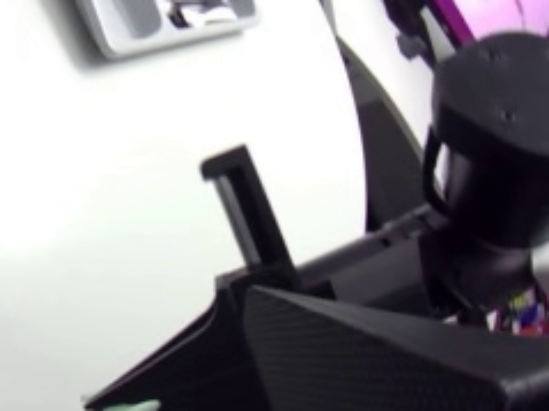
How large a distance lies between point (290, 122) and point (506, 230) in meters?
0.52

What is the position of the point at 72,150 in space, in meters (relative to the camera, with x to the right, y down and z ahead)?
(-0.160, -0.044, 0.390)

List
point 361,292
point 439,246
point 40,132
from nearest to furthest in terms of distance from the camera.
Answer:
point 361,292, point 439,246, point 40,132

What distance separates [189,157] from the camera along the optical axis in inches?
19.81

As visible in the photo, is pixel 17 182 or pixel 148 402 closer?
pixel 148 402

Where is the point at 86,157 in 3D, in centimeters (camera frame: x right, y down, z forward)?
(-15.1, -3.9, 39.9)

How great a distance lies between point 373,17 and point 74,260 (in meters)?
1.00

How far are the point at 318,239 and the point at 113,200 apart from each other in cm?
32.5

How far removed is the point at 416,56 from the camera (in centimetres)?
129.3

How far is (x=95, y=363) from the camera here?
365 millimetres

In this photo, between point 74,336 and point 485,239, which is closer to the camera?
point 485,239

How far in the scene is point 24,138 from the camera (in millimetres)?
354

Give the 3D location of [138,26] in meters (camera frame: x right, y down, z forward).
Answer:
(-0.126, -0.176, 0.476)

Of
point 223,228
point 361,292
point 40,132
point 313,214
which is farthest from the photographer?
point 313,214

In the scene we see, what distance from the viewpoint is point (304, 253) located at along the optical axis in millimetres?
639

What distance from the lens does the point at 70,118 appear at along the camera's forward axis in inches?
15.52

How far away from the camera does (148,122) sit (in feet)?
1.53

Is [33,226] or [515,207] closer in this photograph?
[515,207]

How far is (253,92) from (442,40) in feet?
4.62

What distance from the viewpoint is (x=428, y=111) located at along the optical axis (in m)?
1.32

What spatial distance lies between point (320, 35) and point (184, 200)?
49.3cm

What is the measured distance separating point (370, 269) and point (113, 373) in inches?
10.71

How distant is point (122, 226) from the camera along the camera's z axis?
41.6 centimetres
